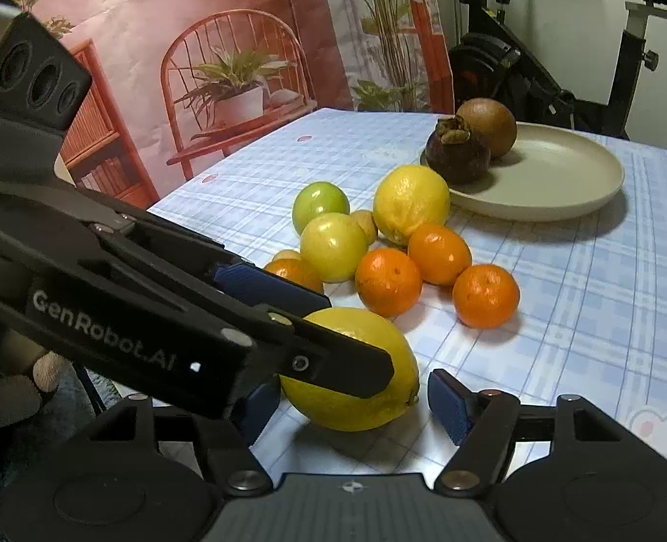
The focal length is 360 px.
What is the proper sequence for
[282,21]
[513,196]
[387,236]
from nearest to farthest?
[387,236]
[513,196]
[282,21]

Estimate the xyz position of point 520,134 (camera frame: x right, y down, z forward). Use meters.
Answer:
(0.203, -0.154, 0.343)

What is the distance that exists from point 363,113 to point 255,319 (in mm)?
580

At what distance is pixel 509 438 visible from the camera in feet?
0.23

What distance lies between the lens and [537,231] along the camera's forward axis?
9.44 inches

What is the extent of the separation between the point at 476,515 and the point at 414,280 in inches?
6.36

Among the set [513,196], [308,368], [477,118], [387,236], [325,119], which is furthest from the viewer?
[325,119]

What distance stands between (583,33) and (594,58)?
9.6 centimetres

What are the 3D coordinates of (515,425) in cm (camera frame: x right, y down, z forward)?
(4.6, 4.0, 7.9)

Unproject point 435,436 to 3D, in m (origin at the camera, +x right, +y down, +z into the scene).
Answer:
(0.046, 0.075, 0.149)

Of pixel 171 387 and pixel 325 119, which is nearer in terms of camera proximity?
pixel 171 387

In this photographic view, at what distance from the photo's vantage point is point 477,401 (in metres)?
0.09

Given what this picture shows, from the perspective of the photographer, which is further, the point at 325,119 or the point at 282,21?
the point at 282,21

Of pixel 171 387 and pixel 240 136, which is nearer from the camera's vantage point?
pixel 171 387

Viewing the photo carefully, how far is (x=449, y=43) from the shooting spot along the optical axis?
1.18m

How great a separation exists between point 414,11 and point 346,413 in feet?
3.88

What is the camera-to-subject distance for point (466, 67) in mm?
1058

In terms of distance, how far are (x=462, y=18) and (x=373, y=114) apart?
42.34 inches

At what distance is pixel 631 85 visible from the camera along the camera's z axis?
574 millimetres

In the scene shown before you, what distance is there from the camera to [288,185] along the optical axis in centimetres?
40.9

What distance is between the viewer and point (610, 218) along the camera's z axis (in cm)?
22.8

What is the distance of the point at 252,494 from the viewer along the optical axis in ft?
0.18

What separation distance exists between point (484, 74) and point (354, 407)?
1.22 m
